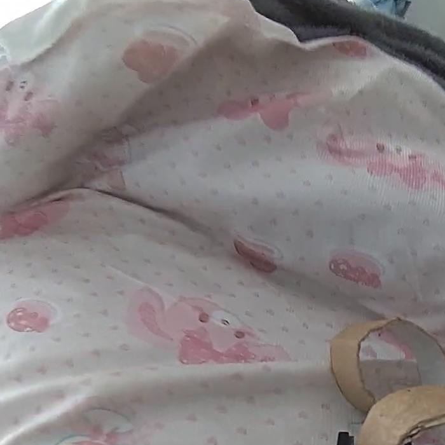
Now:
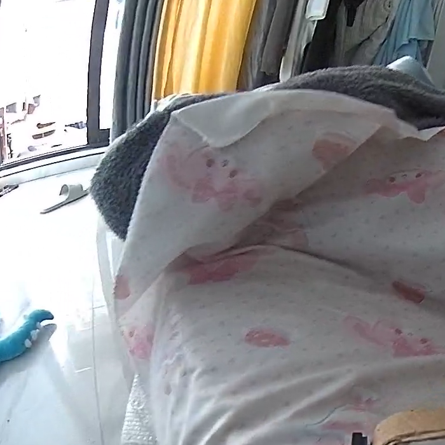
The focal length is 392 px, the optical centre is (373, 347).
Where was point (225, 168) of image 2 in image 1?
[23, 90]
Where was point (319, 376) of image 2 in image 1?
[53, 386]
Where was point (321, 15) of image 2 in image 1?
out of view
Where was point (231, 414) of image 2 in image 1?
out of view
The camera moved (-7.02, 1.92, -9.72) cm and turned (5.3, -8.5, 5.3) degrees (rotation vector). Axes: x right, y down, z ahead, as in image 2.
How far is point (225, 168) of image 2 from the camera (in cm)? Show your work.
Match in image 1: (23, 90)
Lens distortion: too large to triangulate
Depth ≈ 23.6 cm
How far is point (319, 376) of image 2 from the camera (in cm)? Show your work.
Match in image 1: (53, 386)
Lens distortion: too large to triangulate
Depth ≈ 22.2 cm
